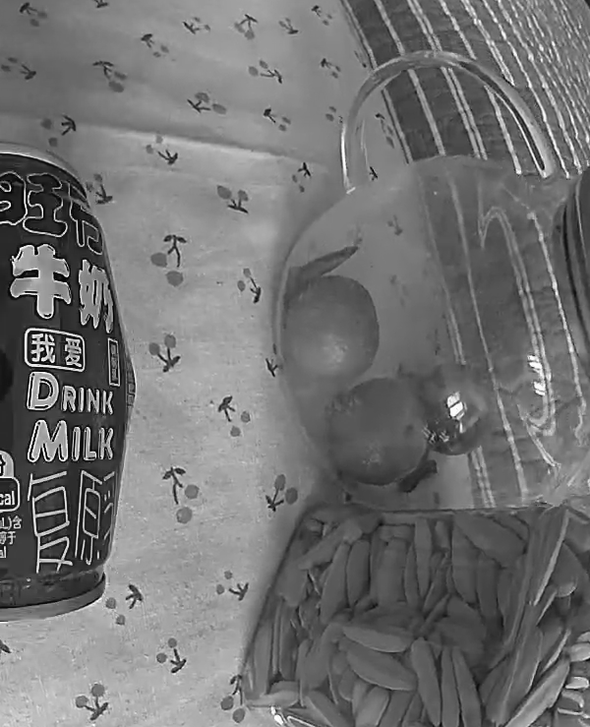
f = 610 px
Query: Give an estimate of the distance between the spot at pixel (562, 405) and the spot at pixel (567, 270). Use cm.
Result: 4.2
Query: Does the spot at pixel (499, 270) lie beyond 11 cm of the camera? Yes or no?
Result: Yes
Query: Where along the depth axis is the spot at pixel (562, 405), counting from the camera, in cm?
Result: 17.8
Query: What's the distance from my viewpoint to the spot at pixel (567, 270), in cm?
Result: 16.5
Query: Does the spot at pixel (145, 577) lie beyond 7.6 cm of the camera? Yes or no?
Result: Yes
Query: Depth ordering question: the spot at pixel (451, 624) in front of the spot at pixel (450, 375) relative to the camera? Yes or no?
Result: Yes
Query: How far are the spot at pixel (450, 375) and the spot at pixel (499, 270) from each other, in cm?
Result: 3.7
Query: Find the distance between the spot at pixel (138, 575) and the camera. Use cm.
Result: 17.6
